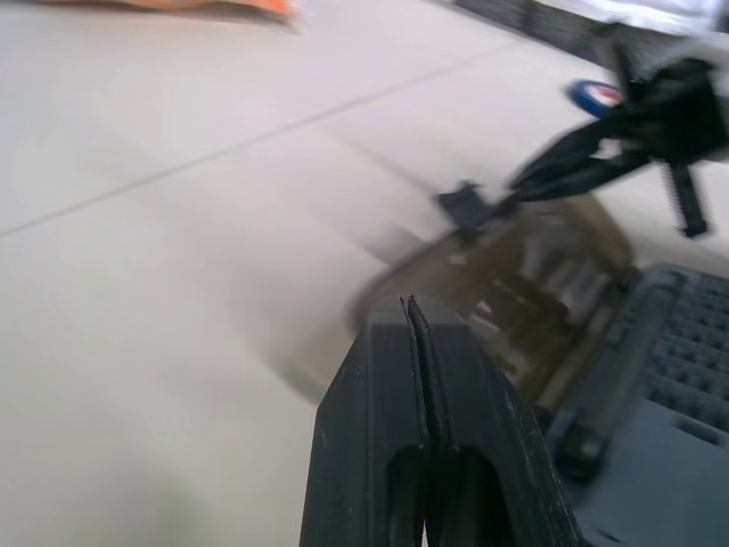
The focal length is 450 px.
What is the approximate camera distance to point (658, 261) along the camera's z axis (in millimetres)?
287

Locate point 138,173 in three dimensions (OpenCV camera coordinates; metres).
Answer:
(-0.118, -0.055, 0.236)

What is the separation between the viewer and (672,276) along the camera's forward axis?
26.1cm

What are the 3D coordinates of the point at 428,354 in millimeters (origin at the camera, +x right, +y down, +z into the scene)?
(10, 12, 69)

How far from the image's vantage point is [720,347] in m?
0.22

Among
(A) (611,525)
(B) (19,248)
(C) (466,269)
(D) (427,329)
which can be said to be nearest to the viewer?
(D) (427,329)

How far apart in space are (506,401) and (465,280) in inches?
6.41

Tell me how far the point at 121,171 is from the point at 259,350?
5.33 inches

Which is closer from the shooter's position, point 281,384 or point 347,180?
point 281,384

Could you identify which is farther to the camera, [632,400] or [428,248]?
[428,248]

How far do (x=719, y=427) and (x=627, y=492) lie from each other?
66 millimetres

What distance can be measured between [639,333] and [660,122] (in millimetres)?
106

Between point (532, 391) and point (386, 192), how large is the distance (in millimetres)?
139

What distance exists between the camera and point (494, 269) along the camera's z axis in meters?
0.23

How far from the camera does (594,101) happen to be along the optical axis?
48.8 cm

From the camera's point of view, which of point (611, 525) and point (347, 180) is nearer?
point (611, 525)

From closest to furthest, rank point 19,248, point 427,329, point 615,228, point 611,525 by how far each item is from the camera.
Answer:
point 427,329 → point 611,525 → point 19,248 → point 615,228

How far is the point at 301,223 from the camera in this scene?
9.12 inches

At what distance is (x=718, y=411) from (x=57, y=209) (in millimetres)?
311

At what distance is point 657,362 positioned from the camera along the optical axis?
210mm

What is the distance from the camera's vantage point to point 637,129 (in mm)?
229

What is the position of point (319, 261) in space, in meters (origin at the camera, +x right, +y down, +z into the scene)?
(-0.020, -0.007, 0.213)

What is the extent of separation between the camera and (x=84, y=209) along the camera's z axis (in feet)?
0.69
